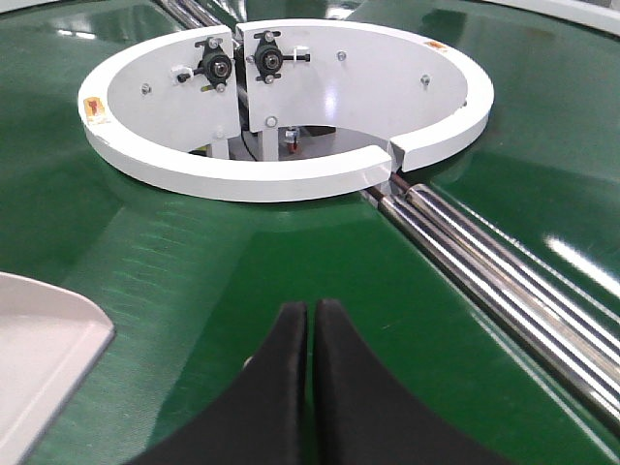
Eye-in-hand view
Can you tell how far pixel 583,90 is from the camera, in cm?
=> 86.7
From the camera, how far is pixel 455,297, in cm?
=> 45.8
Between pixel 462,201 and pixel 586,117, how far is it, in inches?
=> 13.8
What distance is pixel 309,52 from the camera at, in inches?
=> 40.5
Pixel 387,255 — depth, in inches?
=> 19.8
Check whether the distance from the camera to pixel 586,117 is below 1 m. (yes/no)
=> Yes.
